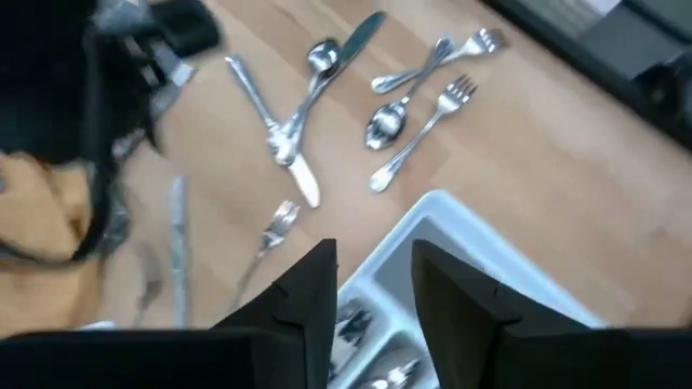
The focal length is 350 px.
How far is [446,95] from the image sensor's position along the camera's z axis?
1.350ft

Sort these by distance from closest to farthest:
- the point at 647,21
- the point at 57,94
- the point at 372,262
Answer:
the point at 57,94 → the point at 372,262 → the point at 647,21

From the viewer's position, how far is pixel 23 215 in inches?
13.64

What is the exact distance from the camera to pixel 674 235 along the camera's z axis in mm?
399

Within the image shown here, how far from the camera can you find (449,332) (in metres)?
0.078

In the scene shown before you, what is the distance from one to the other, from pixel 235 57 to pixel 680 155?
555 mm

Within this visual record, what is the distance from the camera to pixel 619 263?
1.282ft

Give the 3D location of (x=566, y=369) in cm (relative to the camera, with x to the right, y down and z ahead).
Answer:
(2.8, 2.2, 4.4)

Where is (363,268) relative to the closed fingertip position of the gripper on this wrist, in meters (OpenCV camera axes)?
(0.007, 0.054, 0.228)

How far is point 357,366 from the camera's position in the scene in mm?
320

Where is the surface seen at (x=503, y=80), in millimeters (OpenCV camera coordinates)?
(198, -141, 436)

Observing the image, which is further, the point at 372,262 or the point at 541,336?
the point at 372,262

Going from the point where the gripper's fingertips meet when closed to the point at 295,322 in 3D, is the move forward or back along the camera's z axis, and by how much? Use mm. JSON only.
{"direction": "back", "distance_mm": 51}

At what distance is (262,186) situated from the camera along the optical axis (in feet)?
1.308

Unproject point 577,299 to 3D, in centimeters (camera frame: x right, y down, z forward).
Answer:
(25.5, 11.7, 38.0)

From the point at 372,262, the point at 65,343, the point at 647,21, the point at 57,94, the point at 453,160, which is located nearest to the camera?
the point at 65,343

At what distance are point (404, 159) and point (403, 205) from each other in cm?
5.4

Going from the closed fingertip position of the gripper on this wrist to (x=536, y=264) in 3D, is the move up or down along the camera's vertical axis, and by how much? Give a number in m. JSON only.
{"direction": "down", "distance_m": 0.060}

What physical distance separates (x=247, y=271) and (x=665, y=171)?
0.503 metres

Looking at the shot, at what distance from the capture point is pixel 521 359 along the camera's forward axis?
0.052 m

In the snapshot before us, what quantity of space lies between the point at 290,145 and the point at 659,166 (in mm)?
440

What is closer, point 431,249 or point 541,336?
point 541,336

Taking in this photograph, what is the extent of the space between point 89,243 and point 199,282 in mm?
119

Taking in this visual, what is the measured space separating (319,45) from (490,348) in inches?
17.15

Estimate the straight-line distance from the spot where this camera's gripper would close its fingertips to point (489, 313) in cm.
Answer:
4.9

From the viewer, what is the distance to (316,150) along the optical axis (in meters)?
0.410

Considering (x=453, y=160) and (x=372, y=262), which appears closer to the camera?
(x=372, y=262)
